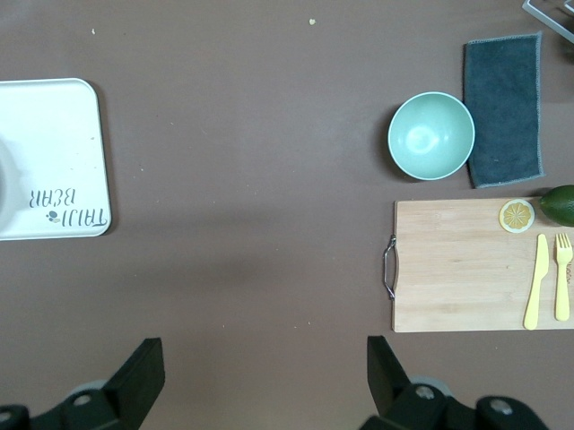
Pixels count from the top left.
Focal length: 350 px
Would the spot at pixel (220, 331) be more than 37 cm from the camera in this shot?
Yes
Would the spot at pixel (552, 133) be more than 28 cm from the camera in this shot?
Yes
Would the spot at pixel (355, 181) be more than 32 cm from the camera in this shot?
Yes
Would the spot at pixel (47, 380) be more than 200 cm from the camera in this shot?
No
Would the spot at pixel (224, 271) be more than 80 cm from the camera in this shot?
No
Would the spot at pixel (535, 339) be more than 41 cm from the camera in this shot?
Yes
